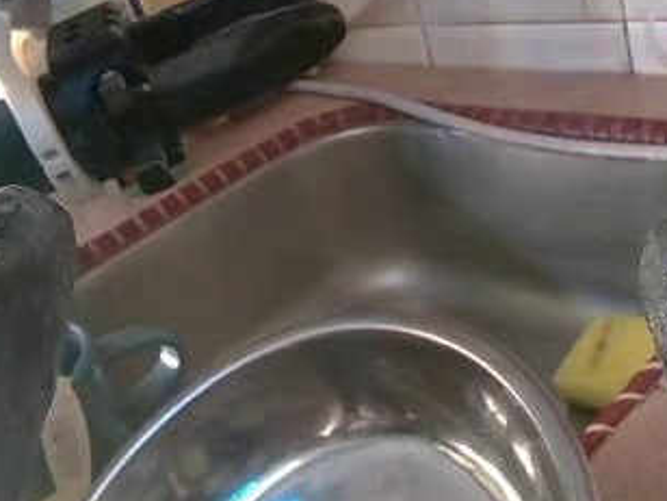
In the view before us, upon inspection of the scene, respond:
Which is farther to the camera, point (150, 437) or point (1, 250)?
point (150, 437)

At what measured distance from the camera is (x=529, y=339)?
2.089 ft

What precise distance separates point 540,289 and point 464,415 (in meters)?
0.448

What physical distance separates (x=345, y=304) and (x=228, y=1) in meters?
0.448

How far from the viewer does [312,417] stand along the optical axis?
238mm

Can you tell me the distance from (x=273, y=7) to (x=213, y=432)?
15.6 centimetres

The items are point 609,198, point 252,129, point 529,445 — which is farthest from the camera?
point 252,129

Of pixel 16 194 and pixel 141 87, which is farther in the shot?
pixel 141 87

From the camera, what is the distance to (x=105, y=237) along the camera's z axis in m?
0.636

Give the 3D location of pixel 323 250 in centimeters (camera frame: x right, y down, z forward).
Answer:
(-0.8, -0.1, 73.2)

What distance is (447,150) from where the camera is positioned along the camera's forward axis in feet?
2.102

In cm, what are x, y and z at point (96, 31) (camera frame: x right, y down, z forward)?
(-8.1, -7.5, 29.1)

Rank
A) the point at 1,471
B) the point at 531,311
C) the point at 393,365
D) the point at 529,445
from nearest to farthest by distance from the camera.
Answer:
the point at 1,471, the point at 529,445, the point at 393,365, the point at 531,311

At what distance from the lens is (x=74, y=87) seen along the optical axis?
28.7cm

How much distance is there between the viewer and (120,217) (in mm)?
655

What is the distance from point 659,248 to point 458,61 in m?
0.642

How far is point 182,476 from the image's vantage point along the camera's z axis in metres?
0.243

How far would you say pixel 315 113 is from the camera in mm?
724

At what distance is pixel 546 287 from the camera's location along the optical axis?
2.083 ft

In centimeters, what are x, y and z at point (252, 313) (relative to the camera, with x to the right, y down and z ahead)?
(-6.6, 5.0, 70.8)

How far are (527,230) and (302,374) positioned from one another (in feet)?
1.354

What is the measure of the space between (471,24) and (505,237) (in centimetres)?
17.6

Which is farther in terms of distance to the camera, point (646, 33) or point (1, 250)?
point (646, 33)
